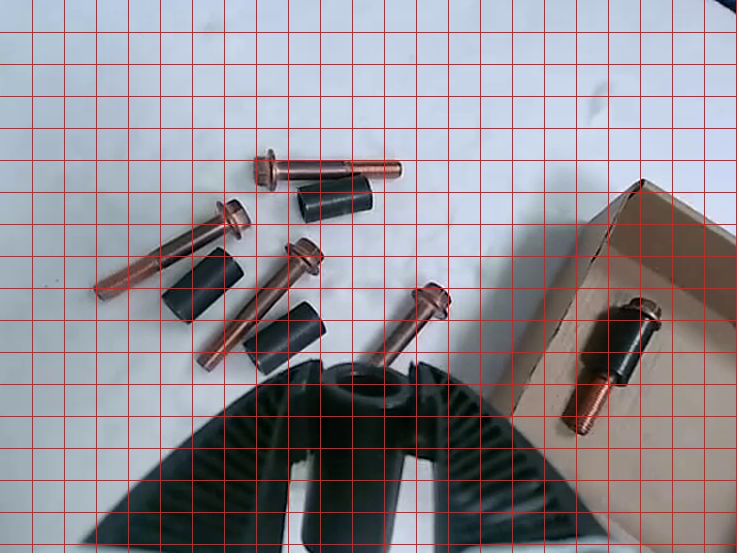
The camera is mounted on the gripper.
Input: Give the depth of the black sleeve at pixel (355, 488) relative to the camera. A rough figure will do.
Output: 0.12 m.
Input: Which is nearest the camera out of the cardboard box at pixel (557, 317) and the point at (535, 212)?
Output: The cardboard box at pixel (557, 317).
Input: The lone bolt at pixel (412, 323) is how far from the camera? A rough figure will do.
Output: 0.29 m.
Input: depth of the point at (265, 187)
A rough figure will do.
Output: 0.32 m.
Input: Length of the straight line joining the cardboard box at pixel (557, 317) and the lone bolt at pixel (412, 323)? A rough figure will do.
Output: 0.07 m.
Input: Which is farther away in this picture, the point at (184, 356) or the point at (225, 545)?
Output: The point at (184, 356).
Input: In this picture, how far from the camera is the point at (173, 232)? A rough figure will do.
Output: 0.30 m.
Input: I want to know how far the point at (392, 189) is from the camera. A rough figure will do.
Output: 0.33 m.
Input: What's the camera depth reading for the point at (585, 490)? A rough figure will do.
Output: 0.29 m.
